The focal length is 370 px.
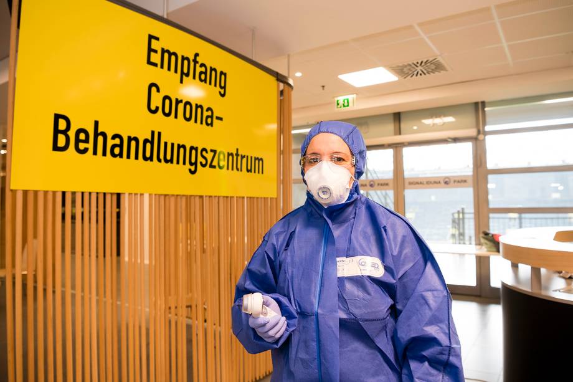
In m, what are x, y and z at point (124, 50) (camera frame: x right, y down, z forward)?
(-0.90, -0.78, 2.06)

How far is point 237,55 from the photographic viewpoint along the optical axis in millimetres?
2861

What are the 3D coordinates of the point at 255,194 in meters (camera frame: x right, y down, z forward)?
(-0.26, 0.03, 3.04)

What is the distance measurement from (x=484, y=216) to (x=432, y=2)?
14.0 feet

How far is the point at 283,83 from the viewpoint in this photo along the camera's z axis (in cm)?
343

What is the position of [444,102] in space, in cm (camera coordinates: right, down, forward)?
(253, -141, 593)

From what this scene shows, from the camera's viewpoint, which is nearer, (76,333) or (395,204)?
(76,333)

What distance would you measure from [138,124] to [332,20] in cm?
179

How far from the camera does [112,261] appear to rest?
6.66 feet

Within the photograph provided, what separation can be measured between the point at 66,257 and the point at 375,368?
1.57 m

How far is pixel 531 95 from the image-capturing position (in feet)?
18.2

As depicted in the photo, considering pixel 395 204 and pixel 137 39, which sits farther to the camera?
pixel 395 204

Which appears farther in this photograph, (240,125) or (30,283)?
(240,125)

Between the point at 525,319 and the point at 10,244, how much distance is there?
2812 mm

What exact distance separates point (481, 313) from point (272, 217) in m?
3.71

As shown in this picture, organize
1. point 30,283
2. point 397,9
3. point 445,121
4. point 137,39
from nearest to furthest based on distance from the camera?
point 30,283
point 137,39
point 397,9
point 445,121

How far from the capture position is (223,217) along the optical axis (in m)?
2.73

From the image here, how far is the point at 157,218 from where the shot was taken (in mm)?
2270

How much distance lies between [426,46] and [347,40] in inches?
36.8

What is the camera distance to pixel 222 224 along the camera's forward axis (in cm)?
272

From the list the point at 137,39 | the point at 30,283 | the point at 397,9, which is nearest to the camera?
the point at 30,283

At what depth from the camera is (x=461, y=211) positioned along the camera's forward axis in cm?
626

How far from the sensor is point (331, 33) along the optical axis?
3.21 meters
